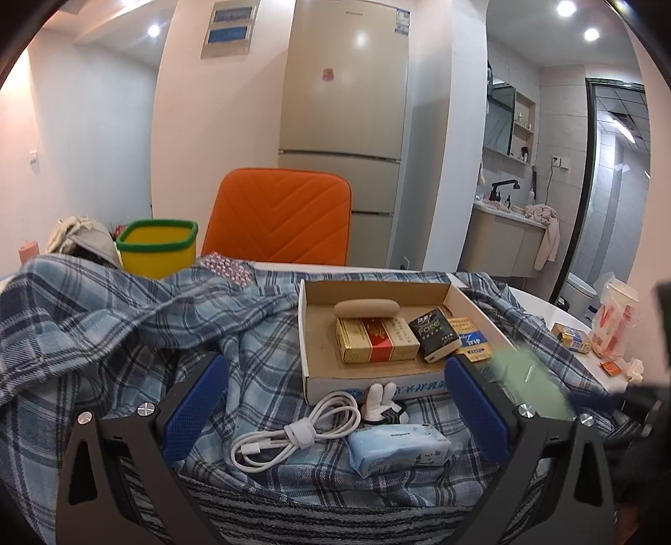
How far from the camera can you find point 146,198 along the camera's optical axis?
2563 millimetres

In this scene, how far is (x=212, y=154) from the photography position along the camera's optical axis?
52.13 inches

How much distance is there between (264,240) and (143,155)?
317.6cm

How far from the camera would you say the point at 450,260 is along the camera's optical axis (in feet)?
4.465

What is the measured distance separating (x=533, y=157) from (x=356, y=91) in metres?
1.727

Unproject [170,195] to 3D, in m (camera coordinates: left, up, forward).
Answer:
(1.084, 0.559, 1.394)

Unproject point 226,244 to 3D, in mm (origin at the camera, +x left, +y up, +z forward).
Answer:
(269, 89, 597)

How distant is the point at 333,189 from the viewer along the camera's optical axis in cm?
52.4

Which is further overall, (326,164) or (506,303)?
(326,164)

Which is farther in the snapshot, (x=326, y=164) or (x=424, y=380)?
(x=326, y=164)

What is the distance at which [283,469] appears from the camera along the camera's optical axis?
0.151 metres

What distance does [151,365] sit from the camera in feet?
0.644

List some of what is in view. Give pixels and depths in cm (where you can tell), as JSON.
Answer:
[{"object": "pouch", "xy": [529, 377]}, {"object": "paper cup", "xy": [615, 323]}, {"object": "coiled white cable", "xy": [302, 428]}, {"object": "blue tissue pack", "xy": [399, 447], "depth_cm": 14.8}, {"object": "orange chair", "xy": [277, 218], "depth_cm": 56.4}, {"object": "plaid cloth", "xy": [105, 319]}]

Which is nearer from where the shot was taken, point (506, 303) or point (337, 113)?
point (506, 303)

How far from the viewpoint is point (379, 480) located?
0.138 metres

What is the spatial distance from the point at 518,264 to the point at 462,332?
1594mm

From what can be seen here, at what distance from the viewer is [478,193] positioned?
1619mm

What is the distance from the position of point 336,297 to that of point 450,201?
1.109 meters
